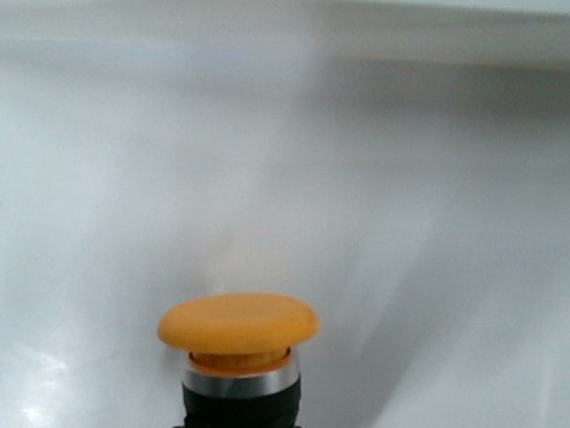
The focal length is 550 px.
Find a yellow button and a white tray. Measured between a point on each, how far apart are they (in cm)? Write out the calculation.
Yellow button: at (244, 331), depth ~ 13.4 cm
White tray: at (482, 167), depth ~ 17.5 cm
Offset across the image ~ 8.8 cm
Depth offset = 17.5 - 13.4 = 4.1 cm
Distance = sqrt(offset across the image**2 + depth offset**2) = sqrt(8.8**2 + 4.1**2) = 9.7 cm
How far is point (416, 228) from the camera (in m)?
0.18
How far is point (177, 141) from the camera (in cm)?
16.0
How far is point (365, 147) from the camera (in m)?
0.17
